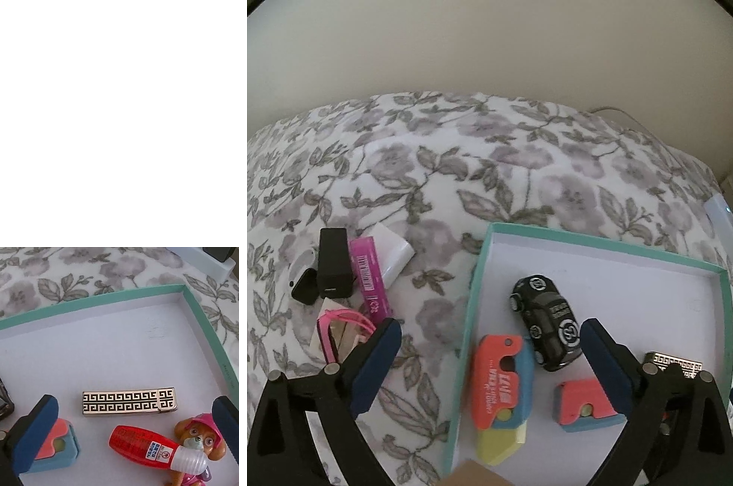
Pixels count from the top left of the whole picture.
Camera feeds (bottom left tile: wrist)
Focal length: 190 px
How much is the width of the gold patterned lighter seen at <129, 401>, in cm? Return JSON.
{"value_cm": 1.9}

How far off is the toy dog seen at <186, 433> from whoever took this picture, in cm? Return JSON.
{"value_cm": 13.3}

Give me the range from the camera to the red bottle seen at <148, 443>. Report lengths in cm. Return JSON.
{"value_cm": 12.1}

